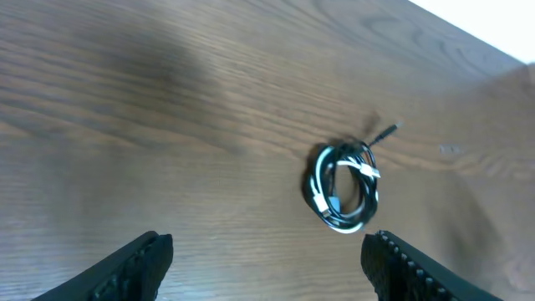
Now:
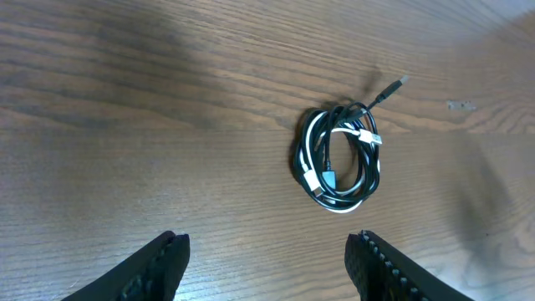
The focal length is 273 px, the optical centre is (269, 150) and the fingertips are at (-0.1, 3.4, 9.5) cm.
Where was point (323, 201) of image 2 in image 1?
[329, 221]
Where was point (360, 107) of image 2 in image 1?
[362, 145]
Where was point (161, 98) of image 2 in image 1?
[203, 128]
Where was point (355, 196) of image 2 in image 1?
[356, 220]
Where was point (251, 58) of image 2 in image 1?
[273, 100]
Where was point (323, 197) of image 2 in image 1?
[329, 218]
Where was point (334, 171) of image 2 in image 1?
[339, 197]
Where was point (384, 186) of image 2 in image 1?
[380, 215]
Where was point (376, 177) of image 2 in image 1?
[374, 205]
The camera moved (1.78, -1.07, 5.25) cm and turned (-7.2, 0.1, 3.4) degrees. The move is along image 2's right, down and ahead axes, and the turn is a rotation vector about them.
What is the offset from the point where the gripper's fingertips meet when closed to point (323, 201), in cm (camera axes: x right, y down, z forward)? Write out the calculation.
In image 1: (329, 221)
Lens distortion: small
Without the rotation = (329, 221) rotated by (7.2, -0.1, -3.4) degrees = (330, 182)
Disparity in y = 182 − 201 = -19 px
Pixels from centre = 182 − 150 = 32 px
Depth = (focal length × move down − pixels from centre × move ahead) / disparity = (273 × (-1.07) − 32 × 5.25) / (-19) = (-292.11 − 168) / (-19) = -460.11 / (-19) = 24.2 cm
Right of the camera = (x − centre x) × depth / focal length = (323 − 269) × 24.2 / 273 = 4.8 cm
Down from the camera = (y − centre y) × depth / focal length = (201 − 150) × 24.2 / 273 = 4.5 cm
Offset = (right, down, depth) − fingertips = (4.8, 4.5, 24.2) − (-0.1, 3.4, 9.5) = (4.9, 1.1, 14.7) cm
Would the fingertips close on that exact spot? no
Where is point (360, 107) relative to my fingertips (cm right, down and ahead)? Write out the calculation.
In image 1: (362, 145)
Lens distortion: small
Without the rotation = (362, 145) rotated by (7.2, -0.1, -3.4) degrees = (361, 105)
Disparity in y = 105 − 107 = -2 px, too small to triangulate
Depth ≈ 29.7 cm
Right of the camera = (x − centre x) × depth / focal length = (360 − 269) × 29.7 / 273 = 9.9 cm
Down from the camera = (y − centre y) × depth / focal length = (107 − 150) × 29.7 / 273 = -4.7 cm
Offset = (right, down, depth) − fingertips = (9.9, -4.7, 29.7) − (-0.1, 3.4, 9.5) = (10.0, -8.1, 20.2) cm
Would the fingertips close on that exact spot? no
